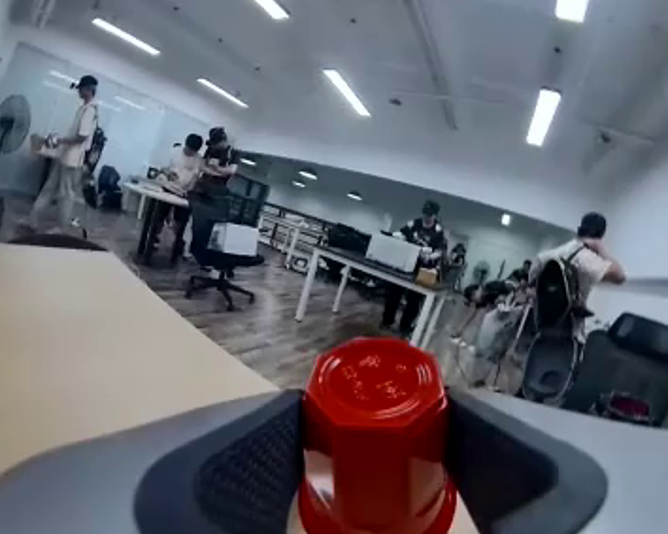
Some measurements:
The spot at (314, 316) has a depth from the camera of 117.8 in.
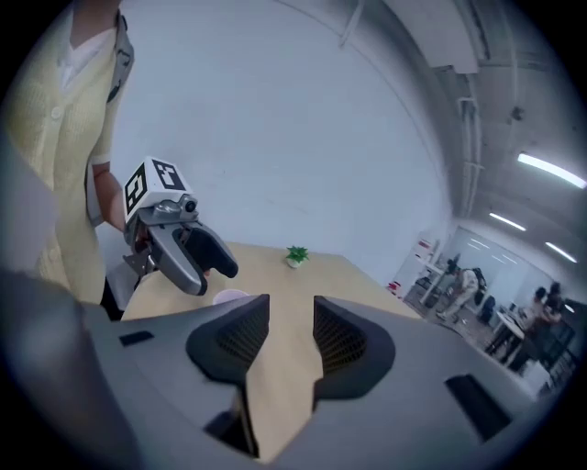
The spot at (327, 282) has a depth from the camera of 22.2 in.
